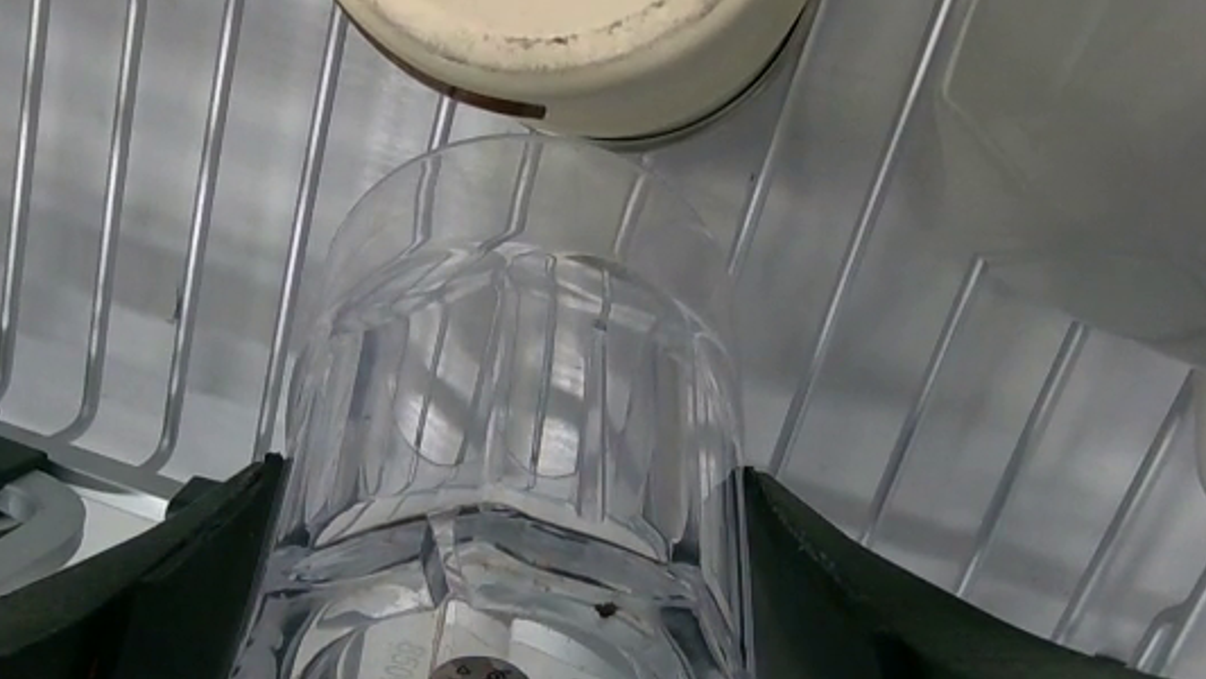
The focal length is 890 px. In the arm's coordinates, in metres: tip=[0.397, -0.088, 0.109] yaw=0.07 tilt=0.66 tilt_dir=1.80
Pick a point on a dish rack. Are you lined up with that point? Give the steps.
Dish rack: pixel (114, 121)
Spot straight below the gripper: (515, 486)
Error right in the picture ≈ -0.132 m
Error up in the picture ≈ 0.065 m
Picture right, in the arm's axes = (cos(yaw), sin(yaw)) = (cos(0.07), sin(0.07)) = (0.998, 0.070)
Picture up, in the arm's axes = (-sin(yaw), cos(yaw)) = (-0.070, 0.998)
Move = error right * picture right + error up * picture up = -0.132 * (0.998, 0.070) + 0.065 * (-0.070, 0.998) = (-0.136, 0.056) m
Target = tip + move = (0.397, -0.088) + (-0.136, 0.056) = (0.261, -0.032) m
Distance to move = sqrt((-0.136)^2 + 0.056^2) = 0.147 m
Lined up (within 0.02 m)? 0.147 >= 0.02, so no
